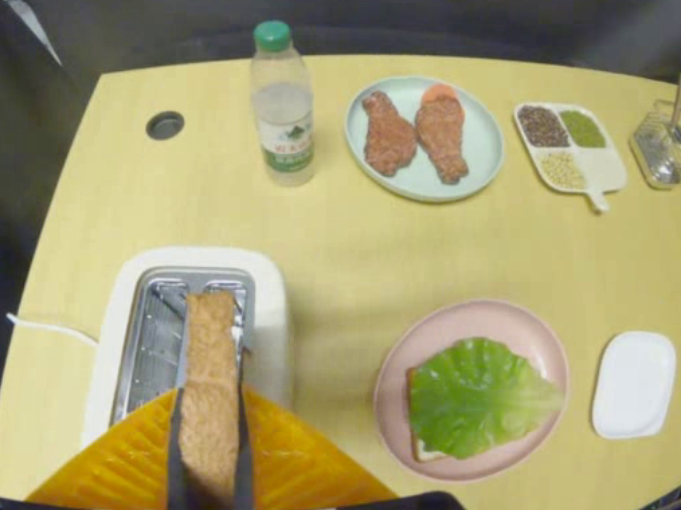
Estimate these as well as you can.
1. Depth estimate for the pink plate near (x=474, y=326), please. In m, please.
0.438
2. the camera and pixel (x=587, y=328) less than 0.3 metres apart? Yes or no?
no
3. does pixel (x=391, y=138) sit closer to the lens than pixel (x=294, y=302) does
Yes or no?
no
4. What's farther from the viewpoint: pixel (x=380, y=397) or the bread slice near (x=210, y=381)?
pixel (x=380, y=397)
5. How far away does pixel (x=317, y=376) sit from the point where this was shot? In m, please.
0.422
